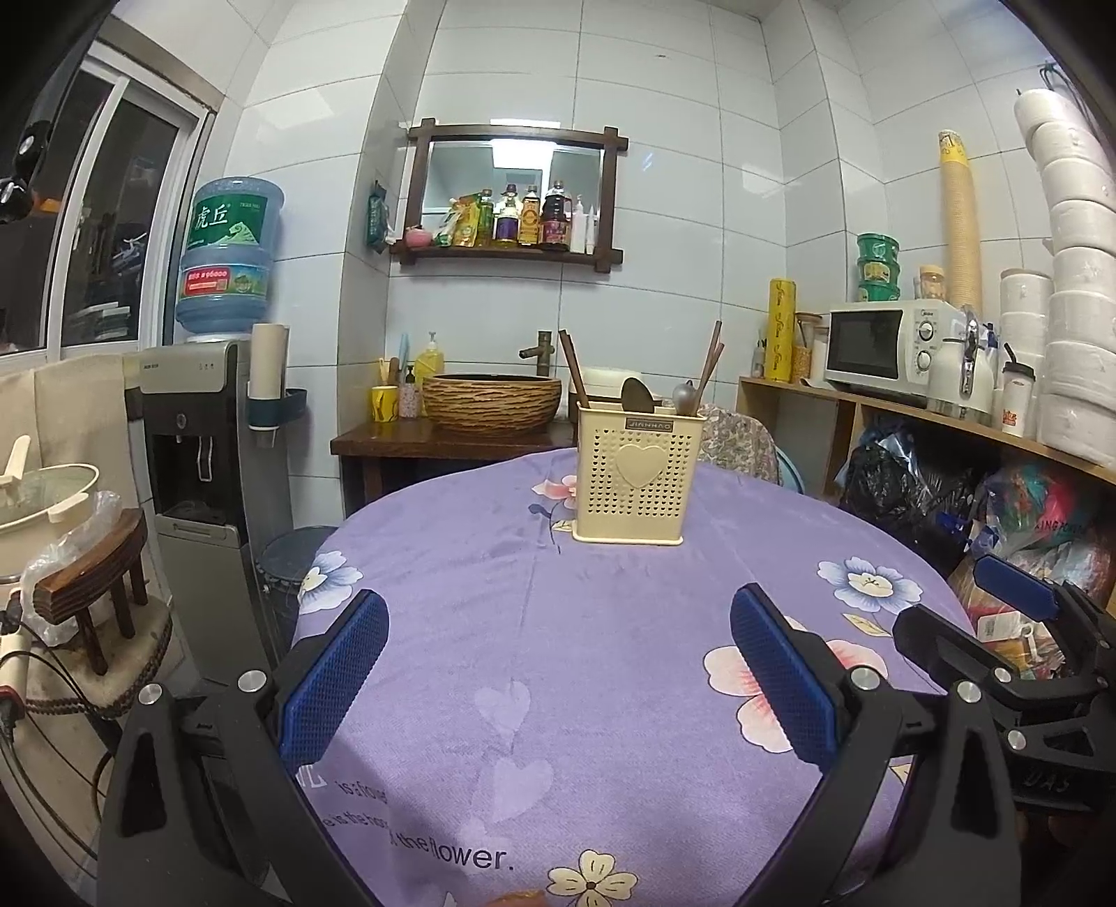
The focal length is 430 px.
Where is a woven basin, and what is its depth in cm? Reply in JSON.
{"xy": [486, 405], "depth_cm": 100.9}
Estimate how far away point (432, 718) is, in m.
0.22
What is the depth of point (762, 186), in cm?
130.5
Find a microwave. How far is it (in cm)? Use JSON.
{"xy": [881, 345], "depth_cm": 86.6}
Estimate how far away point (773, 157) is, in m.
1.27
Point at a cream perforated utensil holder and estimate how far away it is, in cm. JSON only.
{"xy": [637, 461], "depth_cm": 46.6}
